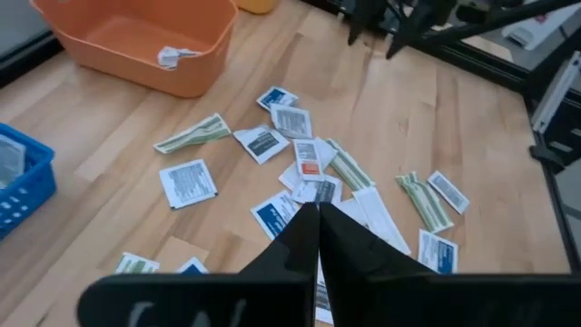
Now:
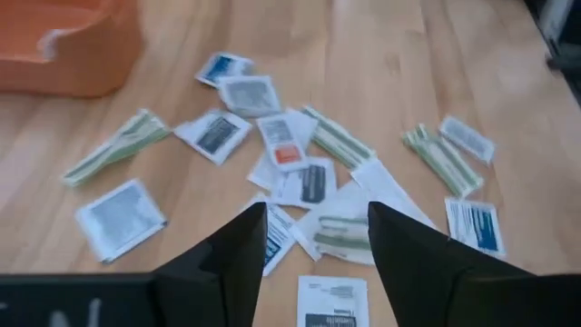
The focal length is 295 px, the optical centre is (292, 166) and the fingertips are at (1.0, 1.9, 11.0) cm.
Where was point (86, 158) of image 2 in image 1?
[172, 137]
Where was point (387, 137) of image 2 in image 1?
[385, 175]
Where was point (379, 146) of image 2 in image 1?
[379, 180]
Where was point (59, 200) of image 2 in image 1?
[151, 160]
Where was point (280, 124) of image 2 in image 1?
[310, 147]
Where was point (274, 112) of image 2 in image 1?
[307, 137]
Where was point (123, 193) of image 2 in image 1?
[193, 167]
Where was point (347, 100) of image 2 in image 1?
[362, 141]
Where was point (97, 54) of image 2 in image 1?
[201, 71]
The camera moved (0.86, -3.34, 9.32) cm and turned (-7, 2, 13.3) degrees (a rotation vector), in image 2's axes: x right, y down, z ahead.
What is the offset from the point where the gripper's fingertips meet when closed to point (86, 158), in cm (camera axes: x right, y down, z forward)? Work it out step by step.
In image 1: (172, 137)
Lens distortion: small
With the camera's turn undone = (172, 137) rotated by (7, -2, -13.3) degrees = (150, 130)
Disparity in x = 150 - 86 = 64 px
Pixels from centre = 150 - 292 = -142 px
Depth = (focal length · move right - pixels from centre · move ahead) / disparity = (295 · 0.86 - (-142) · 9.32) / 64 = (253.7 - (-1323.44)) / 64 = 1577.14 / 64 = 24.6 cm
Right of the camera ≈ -17.5 cm
Down from the camera ≈ -0.6 cm
Offset = (right, down, depth) - fingertips = (-17.5, -0.6, 24.6) - (1.0, 1.9, 11.0) = (-18.5, -2.5, 13.6) cm
Is that point where the fingertips would close? no
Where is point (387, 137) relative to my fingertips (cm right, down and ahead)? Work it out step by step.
In image 1: (385, 175)
Lens distortion: small
With the camera's turn undone = (385, 175) rotated by (7, -2, -13.3) degrees = (370, 119)
Disparity in y = 119 - 137 = -18 px
Pixels from centre = 119 - 166 = -47 px
Depth = (focal length · move down - pixels from centre · move ahead) / disparity = (295 · (-3.34) - (-47) · 9.32) / (-18) = (-985.3 - (-438.04)) / (-18) = -547.26 / (-18) = 30.4 cm
Right of the camera = (x - centre x) · depth / focal length = (387 - 292) · 30.4 / 295 = 9.8 cm
Down from the camera = (y - centre y) · depth / focal length = (137 - 166) · 30.4 / 295 = -3.0 cm
Offset = (right, down, depth) - fingertips = (9.8, -3.0, 30.4) - (1.0, 1.9, 11.0) = (8.8, -4.9, 19.4) cm
Is that point where the fingertips would close? no
